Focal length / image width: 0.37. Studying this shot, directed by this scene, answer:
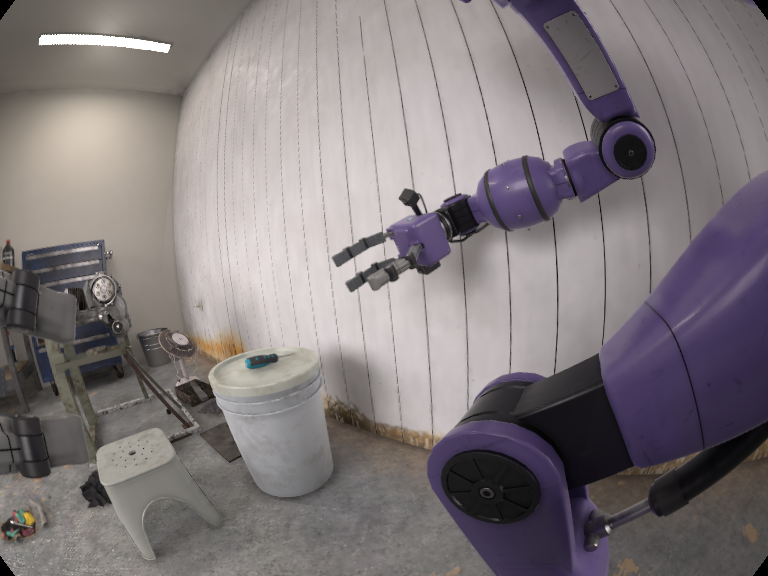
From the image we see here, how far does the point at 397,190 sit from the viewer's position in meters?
0.702

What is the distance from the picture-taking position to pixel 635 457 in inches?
3.53

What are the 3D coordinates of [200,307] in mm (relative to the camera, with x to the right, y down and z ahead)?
(-1289, 137, 1691)

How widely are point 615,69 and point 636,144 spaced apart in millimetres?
107

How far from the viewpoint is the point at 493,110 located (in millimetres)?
523

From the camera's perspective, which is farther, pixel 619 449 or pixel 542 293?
pixel 542 293

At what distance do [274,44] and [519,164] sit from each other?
135.2 centimetres

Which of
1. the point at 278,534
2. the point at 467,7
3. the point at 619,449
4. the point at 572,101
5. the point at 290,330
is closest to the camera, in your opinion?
the point at 619,449

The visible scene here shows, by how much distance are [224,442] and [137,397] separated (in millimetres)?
869

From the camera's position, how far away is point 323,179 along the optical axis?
0.846 metres

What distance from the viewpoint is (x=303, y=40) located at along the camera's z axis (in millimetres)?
823

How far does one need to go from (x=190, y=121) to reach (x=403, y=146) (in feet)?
7.043

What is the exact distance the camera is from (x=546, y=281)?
528 millimetres

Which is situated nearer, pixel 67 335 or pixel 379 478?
pixel 67 335

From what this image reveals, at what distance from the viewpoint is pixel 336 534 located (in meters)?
0.459

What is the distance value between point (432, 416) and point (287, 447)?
1.345ft

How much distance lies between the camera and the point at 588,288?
476 mm

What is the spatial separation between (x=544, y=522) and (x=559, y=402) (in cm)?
8.4

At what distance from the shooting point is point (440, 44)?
0.548 meters

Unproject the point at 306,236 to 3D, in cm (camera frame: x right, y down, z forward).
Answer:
(-26.4, -17.5, 92.6)

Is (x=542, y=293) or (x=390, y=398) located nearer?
(x=542, y=293)

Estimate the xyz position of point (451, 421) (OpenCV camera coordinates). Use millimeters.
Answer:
(187, 370, 708)

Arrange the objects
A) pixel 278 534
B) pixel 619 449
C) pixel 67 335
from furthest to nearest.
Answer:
1. pixel 278 534
2. pixel 619 449
3. pixel 67 335
